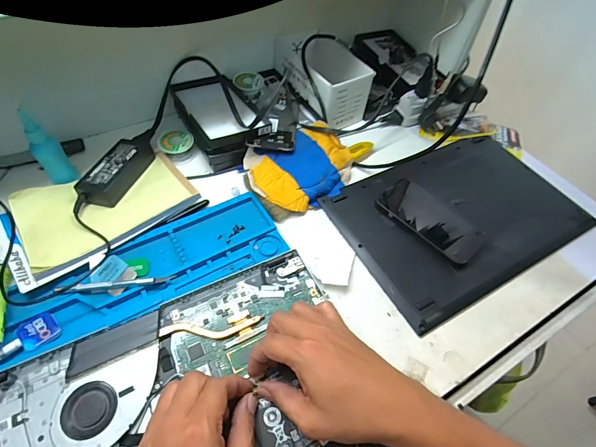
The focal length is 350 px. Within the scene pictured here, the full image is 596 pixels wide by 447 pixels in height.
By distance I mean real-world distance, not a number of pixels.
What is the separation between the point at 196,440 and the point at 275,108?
18.87 inches

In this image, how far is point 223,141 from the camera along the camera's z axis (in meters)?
0.54

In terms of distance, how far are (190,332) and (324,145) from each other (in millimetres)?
346

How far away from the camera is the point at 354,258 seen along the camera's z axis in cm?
47.1

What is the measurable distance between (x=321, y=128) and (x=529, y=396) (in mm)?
1184

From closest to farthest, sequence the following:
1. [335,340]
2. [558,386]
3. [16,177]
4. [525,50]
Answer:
[335,340] < [16,177] < [558,386] < [525,50]

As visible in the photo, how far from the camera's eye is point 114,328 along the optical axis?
14.60 inches

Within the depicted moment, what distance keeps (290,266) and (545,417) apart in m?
1.22

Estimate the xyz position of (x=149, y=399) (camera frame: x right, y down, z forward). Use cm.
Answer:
(-14.4, 17.0, 33.8)

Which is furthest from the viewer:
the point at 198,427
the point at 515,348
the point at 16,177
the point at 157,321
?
the point at 16,177

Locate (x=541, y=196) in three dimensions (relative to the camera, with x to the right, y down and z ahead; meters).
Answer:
(0.393, -0.044, 0.566)

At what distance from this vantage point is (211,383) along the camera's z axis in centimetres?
30.8

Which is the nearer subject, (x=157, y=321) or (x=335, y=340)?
(x=335, y=340)

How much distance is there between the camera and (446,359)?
0.40m

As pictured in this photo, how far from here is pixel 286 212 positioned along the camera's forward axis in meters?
0.50

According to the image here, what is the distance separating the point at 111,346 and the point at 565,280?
0.56 m

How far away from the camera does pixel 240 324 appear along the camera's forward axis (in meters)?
0.39

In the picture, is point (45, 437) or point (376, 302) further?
point (376, 302)

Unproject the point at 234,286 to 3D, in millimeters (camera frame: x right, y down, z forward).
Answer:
(-76, 75, 417)

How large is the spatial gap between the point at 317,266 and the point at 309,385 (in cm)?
19.1

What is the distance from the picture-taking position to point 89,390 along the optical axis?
0.34 metres

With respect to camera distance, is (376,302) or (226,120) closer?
(376,302)

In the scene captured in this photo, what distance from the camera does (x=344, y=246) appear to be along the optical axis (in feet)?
1.59
